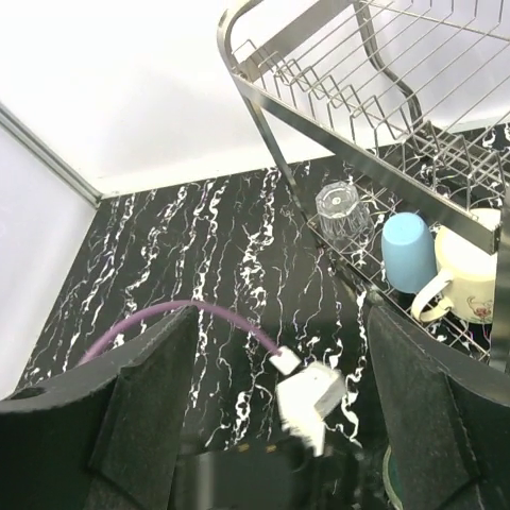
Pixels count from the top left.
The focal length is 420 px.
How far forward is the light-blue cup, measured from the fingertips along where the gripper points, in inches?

Roughly 10.3 inches

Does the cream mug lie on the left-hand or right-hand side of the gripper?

Right

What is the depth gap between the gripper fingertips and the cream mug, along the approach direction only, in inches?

Roughly 7.9 inches

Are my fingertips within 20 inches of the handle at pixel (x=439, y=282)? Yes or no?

Yes

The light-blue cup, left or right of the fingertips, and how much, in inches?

Right by 6.2 inches

